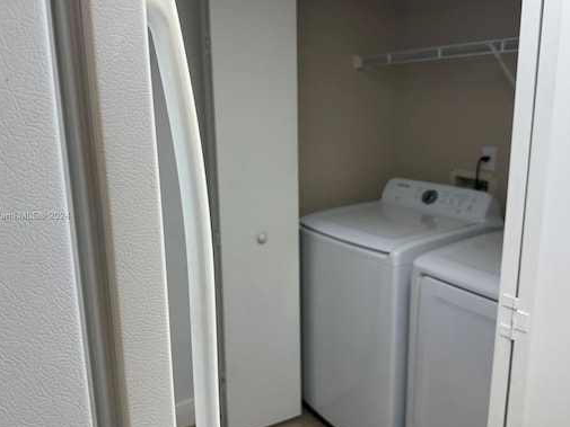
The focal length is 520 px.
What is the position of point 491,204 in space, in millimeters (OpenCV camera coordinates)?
(879, -38, 2226)

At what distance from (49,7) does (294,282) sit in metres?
1.94

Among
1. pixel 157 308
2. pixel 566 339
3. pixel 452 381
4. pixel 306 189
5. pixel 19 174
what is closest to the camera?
pixel 19 174

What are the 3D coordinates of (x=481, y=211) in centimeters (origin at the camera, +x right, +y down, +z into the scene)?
(84, -1, 222)

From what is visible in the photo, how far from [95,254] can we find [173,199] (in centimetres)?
170

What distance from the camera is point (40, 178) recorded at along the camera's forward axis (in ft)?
1.56

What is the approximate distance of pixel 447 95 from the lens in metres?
2.56

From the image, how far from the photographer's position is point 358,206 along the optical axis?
2.63 m

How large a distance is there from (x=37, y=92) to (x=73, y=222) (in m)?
0.13

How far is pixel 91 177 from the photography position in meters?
0.52

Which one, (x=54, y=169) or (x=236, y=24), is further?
(x=236, y=24)

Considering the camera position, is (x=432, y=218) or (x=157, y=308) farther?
(x=432, y=218)

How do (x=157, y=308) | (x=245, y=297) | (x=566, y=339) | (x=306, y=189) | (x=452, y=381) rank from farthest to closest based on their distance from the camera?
(x=306, y=189) > (x=245, y=297) > (x=452, y=381) > (x=566, y=339) > (x=157, y=308)

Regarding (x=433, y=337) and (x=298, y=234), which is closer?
(x=433, y=337)

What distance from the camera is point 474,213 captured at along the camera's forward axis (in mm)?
2243

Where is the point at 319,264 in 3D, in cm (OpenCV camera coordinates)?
(16, 23, 233)

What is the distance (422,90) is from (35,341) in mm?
2506

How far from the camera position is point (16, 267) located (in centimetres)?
48

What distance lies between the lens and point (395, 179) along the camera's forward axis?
2.72 m

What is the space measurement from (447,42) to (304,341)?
1.60 metres

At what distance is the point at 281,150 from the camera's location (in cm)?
220

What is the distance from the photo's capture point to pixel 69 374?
1.70ft

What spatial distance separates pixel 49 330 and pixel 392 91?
256cm
